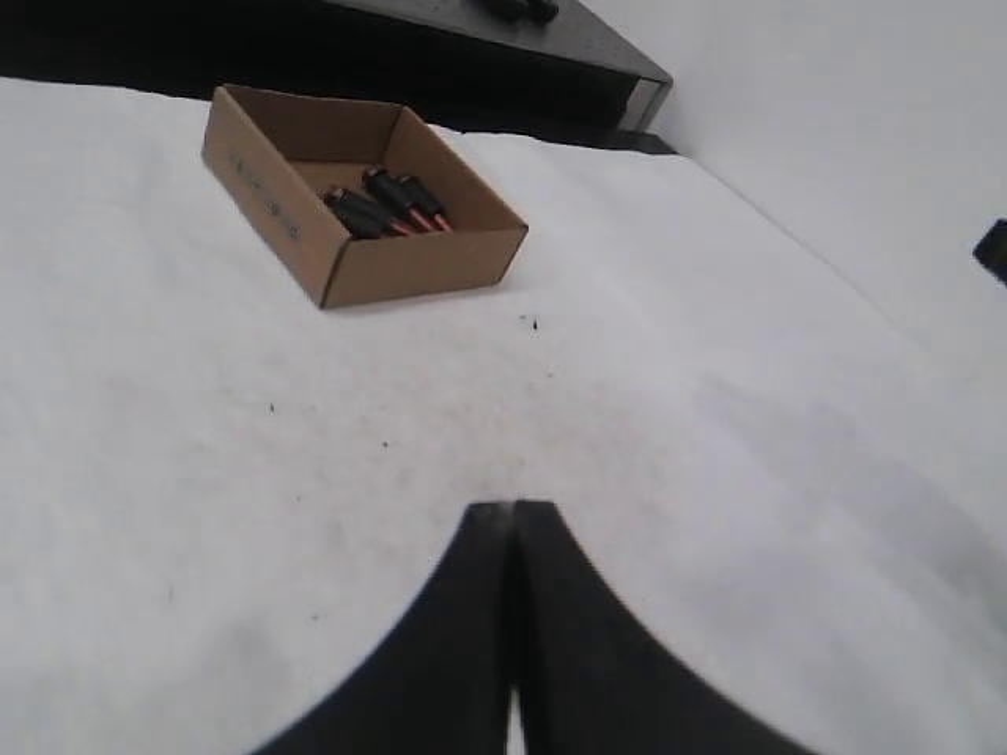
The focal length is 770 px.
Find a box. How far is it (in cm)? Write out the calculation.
Position in the image: (419, 266)
Edge pixels: (244, 87), (449, 291)
Span in the image = √((449 − 244)² + (291 − 87)²) = 289 px
Actual span ≈ 17.7 cm
Distance from the camera = focal length × actual span ÷ span in the image = 770 × 17.7 ÷ 289 = 47.2 cm
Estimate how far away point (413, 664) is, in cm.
7.5
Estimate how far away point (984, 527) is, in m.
0.578
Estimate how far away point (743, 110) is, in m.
0.880
